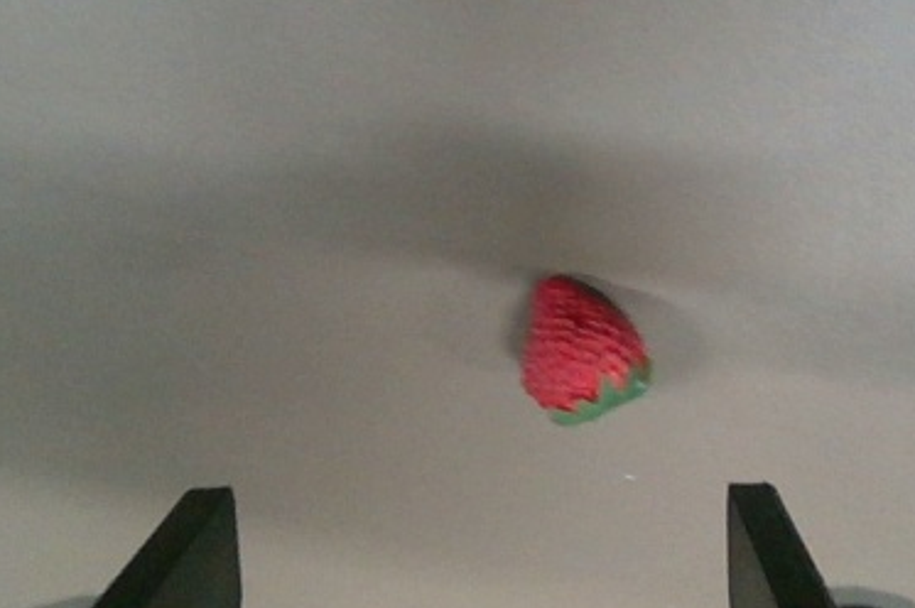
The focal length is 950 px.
the red strawberry est. width (m): 0.03
lens-to-red strawberry distance (m): 0.24
